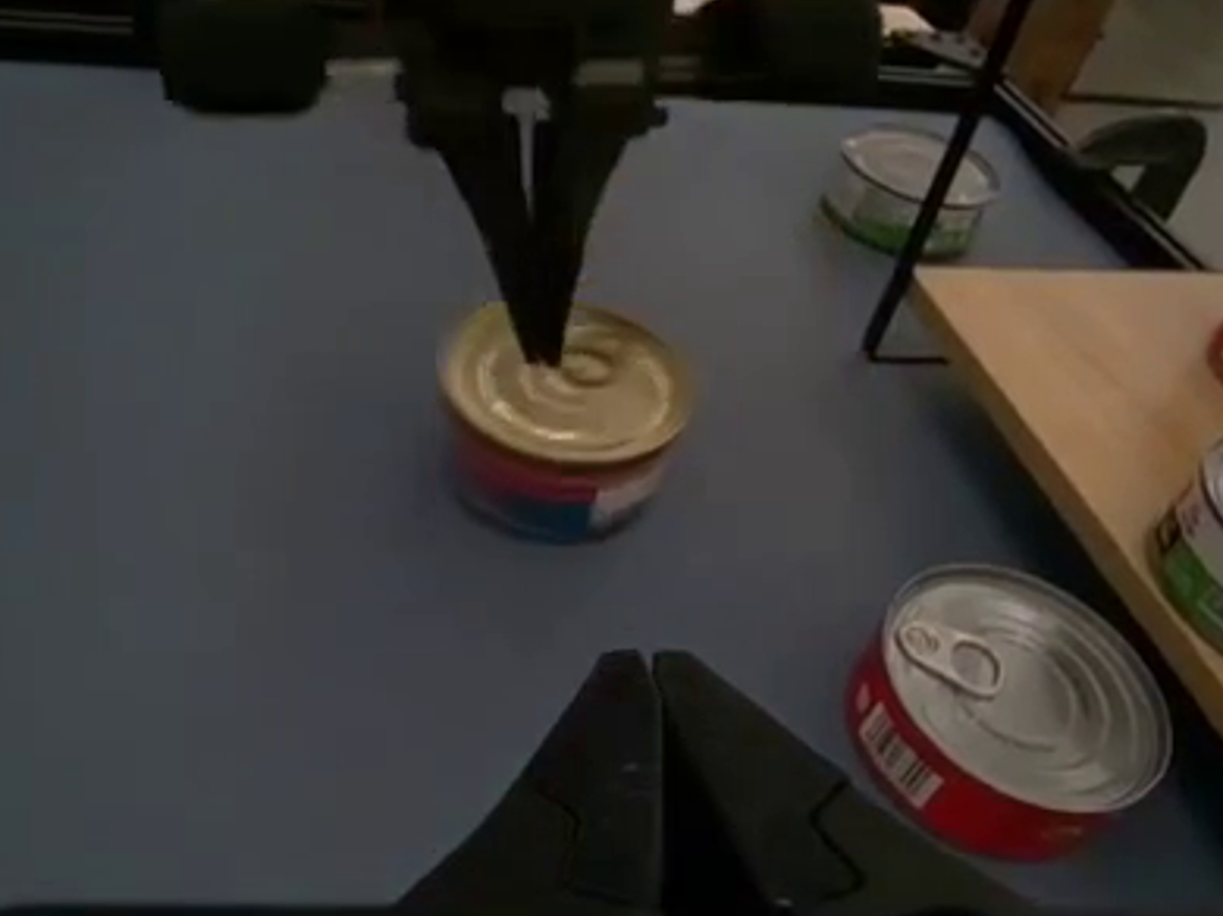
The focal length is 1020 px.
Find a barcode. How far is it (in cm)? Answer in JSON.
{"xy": [907, 770], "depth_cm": 29.0}
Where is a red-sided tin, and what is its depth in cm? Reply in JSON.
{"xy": [1008, 701], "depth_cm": 29.6}
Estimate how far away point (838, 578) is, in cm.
36.1
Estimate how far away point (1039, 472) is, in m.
0.358
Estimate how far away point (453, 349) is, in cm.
32.9
